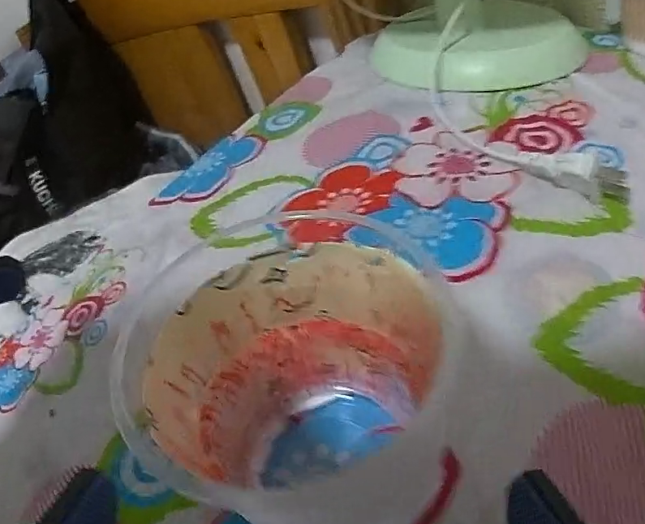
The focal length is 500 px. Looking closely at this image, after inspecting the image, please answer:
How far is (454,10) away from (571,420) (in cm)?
29.0

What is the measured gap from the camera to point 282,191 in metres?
0.283

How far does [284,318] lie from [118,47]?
0.836m

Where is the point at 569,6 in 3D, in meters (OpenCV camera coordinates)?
(0.219, -0.238, 0.368)

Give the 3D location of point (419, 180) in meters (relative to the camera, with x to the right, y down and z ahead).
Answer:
(0.050, -0.043, 0.255)

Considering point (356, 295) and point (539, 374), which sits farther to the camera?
point (539, 374)

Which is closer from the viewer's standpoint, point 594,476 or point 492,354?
point 594,476

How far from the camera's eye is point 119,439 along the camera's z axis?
188 millimetres

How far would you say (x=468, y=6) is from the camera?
32.9cm

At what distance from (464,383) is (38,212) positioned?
2.599 ft

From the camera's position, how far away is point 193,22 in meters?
0.638

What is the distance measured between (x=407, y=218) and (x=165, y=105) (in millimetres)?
733

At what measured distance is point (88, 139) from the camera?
76.0 centimetres

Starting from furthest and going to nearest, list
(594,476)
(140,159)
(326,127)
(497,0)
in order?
(140,159) > (497,0) > (326,127) > (594,476)

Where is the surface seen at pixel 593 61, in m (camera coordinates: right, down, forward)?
(0.203, -0.160, 0.319)

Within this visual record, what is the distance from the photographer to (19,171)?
2.376ft

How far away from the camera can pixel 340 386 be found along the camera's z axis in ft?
0.545

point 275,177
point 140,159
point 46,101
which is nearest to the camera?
point 275,177

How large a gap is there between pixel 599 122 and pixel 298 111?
0.674ft

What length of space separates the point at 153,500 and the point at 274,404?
61 millimetres

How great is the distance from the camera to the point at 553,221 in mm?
209

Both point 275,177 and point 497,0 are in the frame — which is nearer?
point 275,177

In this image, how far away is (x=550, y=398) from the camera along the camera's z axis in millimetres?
150
